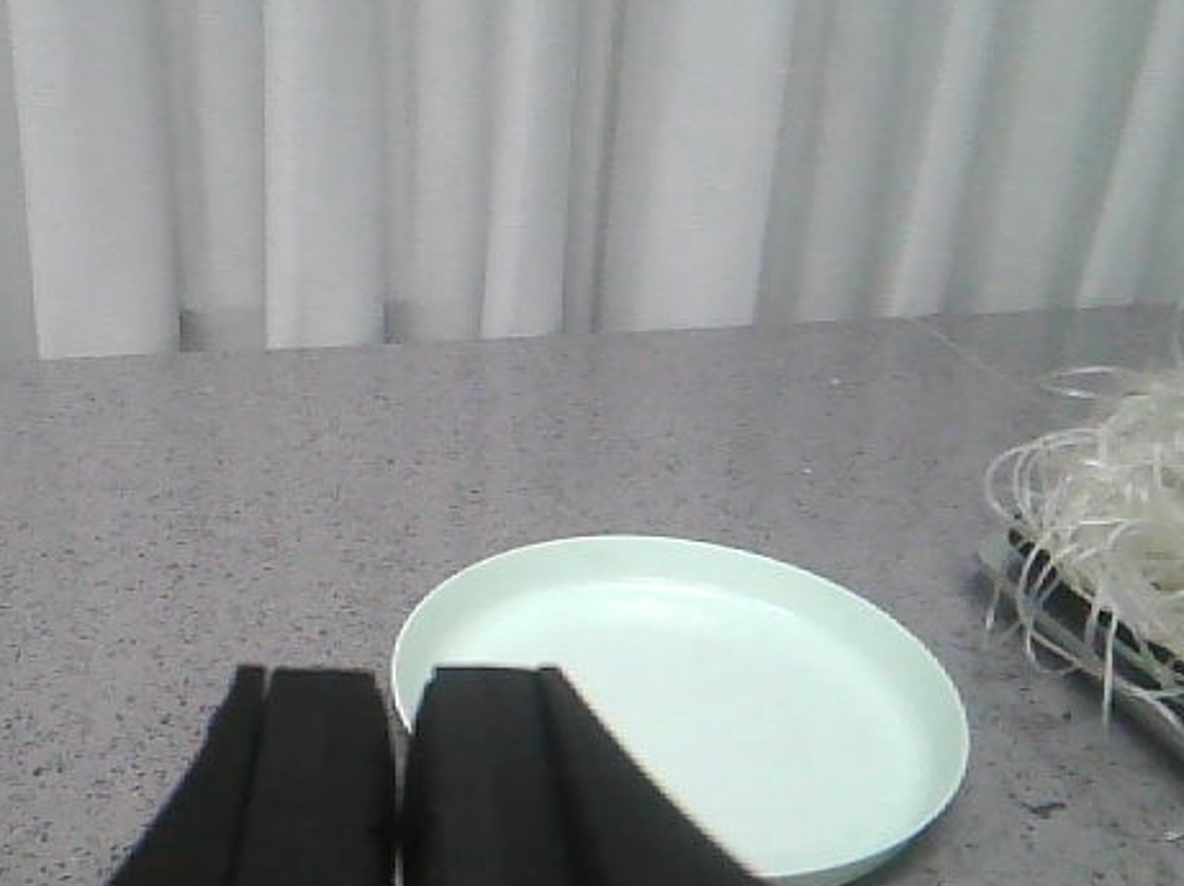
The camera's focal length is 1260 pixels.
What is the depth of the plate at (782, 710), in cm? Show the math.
Real size: about 18.9 cm
Opposite edges: (453, 577), (949, 800)
Size in the image = sqrt((949 - 453)^2 + (800 - 577)^2) = 544 px
Distance from the camera = focal length * real size / size in the image = 1260 * 18.9 / 544 = 43.8 cm
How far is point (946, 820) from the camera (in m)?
0.40
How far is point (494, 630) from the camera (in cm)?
48.4
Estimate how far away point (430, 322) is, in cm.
81.1
